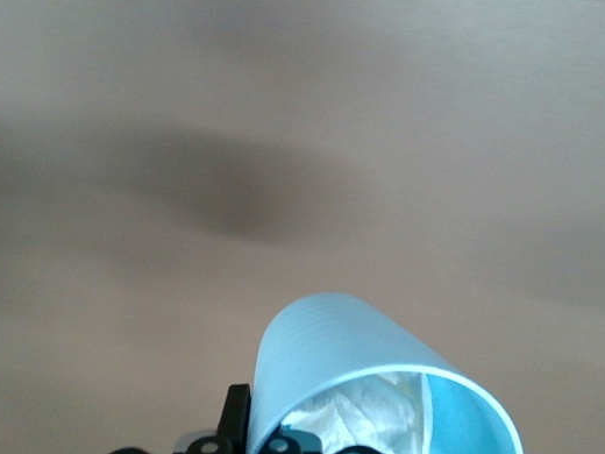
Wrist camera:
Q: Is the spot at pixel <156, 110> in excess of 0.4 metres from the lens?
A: No
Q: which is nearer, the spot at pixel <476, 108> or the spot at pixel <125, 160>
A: The spot at pixel <476, 108>
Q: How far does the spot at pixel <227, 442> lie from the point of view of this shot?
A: 0.116 metres
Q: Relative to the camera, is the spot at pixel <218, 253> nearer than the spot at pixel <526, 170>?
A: No
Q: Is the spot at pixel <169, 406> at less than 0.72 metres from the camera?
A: Yes
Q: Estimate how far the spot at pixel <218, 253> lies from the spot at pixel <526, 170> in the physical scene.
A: 0.243 metres
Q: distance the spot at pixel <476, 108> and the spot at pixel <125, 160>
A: 0.261 metres
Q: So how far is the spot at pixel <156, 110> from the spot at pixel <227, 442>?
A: 0.272 metres
